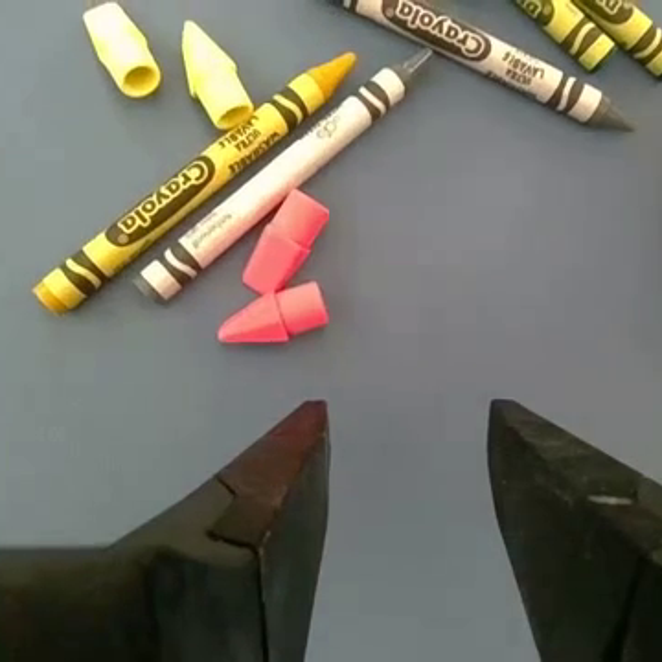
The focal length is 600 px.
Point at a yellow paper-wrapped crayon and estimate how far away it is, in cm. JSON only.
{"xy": [585, 39], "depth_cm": 15.3}
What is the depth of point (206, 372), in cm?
13.9
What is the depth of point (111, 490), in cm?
13.4
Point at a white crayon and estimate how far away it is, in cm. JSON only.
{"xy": [194, 251], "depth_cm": 13.5}
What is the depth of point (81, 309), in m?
0.137
